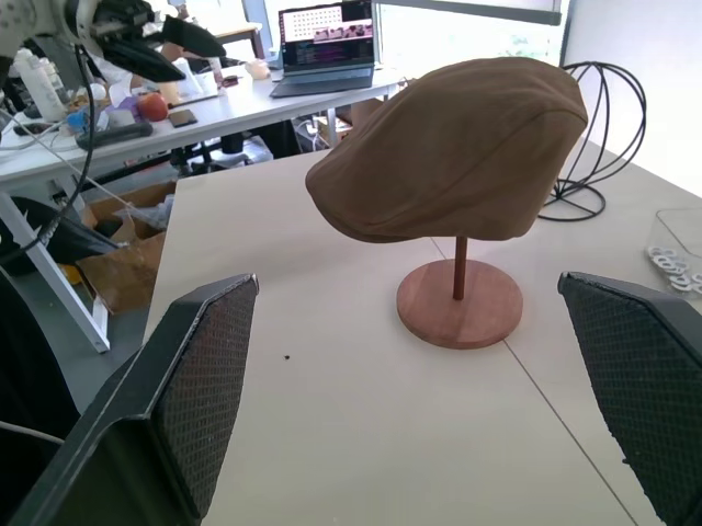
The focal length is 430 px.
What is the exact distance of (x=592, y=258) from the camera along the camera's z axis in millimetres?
568

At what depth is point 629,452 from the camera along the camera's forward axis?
7.9cm

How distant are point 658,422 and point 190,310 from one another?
0.08 metres

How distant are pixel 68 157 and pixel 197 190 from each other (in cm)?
52.8

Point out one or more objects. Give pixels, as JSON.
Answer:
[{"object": "cluttered desk", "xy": [242, 101]}]

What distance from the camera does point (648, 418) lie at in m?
0.07

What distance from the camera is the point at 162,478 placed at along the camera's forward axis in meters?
0.06

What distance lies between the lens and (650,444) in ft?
0.24

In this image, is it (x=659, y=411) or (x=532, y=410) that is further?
(x=532, y=410)

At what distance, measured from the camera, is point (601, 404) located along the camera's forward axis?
3.45 inches

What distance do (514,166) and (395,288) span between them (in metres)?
0.27

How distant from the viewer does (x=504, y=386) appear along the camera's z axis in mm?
418

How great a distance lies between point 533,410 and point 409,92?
30.3 cm

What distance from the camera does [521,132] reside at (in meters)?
0.31

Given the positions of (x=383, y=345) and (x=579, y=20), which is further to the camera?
(x=579, y=20)

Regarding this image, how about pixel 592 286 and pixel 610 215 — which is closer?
pixel 592 286

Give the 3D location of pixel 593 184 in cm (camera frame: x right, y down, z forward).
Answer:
(41.5, -13.0, 71.6)

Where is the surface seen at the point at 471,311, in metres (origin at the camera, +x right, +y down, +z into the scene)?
(0.143, 0.056, 0.493)
